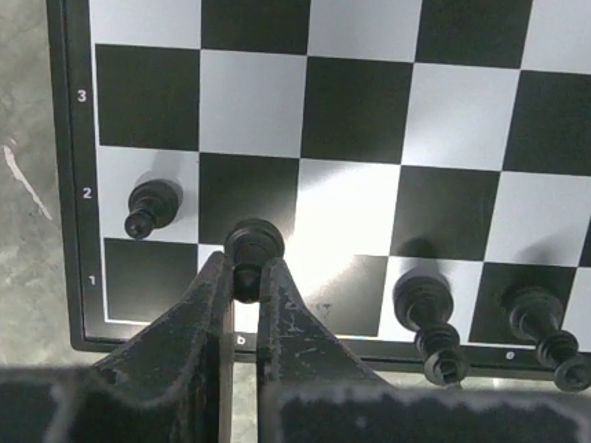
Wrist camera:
(1) Depth to point 69,154, please.
Solution: 0.186 m
(2) Compute the depth of point 361,295 in camera coordinates.
Solution: 0.204 m
(3) Distance of point 254,69 from the lens?
Solution: 0.175 m
(4) Tell me the distance from the viewpoint to point 506,253.
Solution: 0.198 m
(5) How far does the camera sit from point 412,175?
Solution: 0.188 m
(6) Quick one: depth of point 285,175?
Solution: 0.188 m
